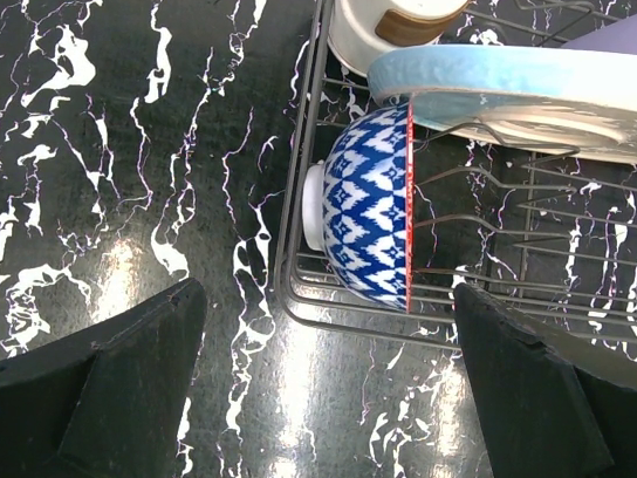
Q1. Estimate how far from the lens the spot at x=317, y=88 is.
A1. around 32.8 centimeters

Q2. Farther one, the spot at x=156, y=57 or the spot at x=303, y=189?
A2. the spot at x=156, y=57

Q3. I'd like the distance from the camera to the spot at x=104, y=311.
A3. around 30.0 centimeters

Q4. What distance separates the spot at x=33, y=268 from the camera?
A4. around 29.2 centimeters

